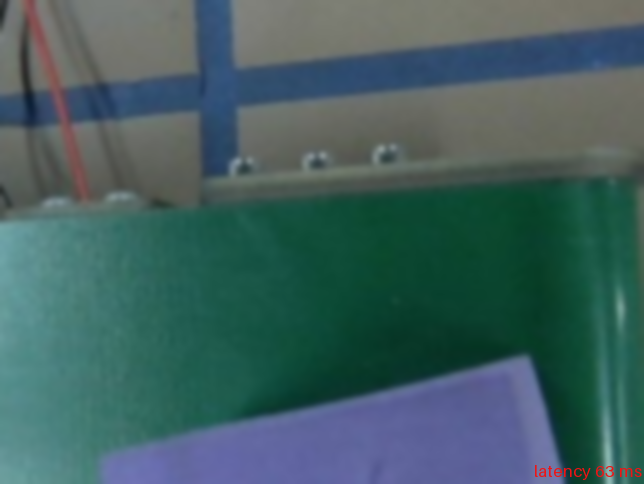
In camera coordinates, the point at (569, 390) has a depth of 206 mm.
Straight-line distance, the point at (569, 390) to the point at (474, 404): 19 mm.
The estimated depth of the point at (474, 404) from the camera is 201 mm.
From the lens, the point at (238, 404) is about 218 mm away.
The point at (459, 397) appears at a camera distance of 202 mm.
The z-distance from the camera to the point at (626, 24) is 271 mm.
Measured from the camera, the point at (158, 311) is 222 mm away.
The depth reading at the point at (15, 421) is 226 mm.
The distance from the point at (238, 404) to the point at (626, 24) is 134 mm.
